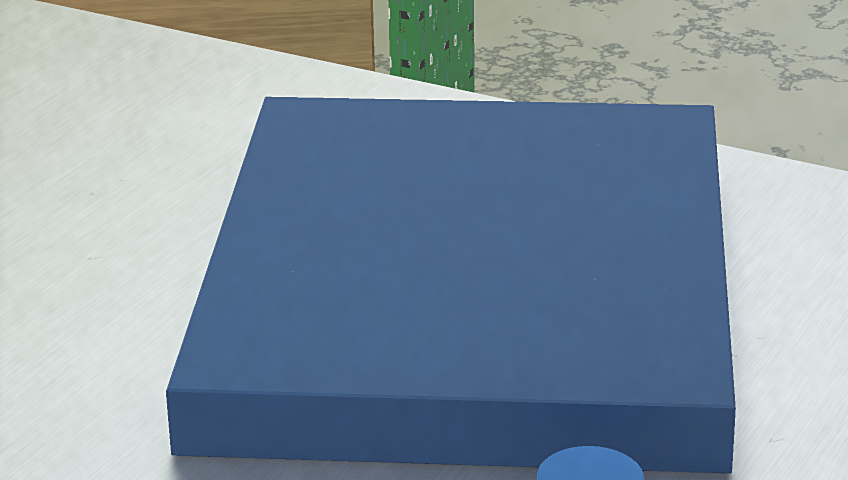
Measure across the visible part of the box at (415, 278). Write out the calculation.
Physical size ≈ 20.0 cm
Opposite edges: (206, 272), (726, 289)
Apparent size = √((726 − 206)² + (289 − 272)²) = 520 px
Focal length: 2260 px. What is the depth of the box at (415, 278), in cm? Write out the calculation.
Depth = focal length × physical size ÷ apparent size = 2260 × 20.0 ÷ 520 = 86.9 cm
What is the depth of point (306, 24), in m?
2.648
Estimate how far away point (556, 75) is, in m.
3.129
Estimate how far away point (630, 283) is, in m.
0.863
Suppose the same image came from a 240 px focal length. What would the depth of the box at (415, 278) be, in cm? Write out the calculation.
Depth = focal length × physical size ÷ apparent size = 240 × 20.0 ÷ 520 = 9.2 cm
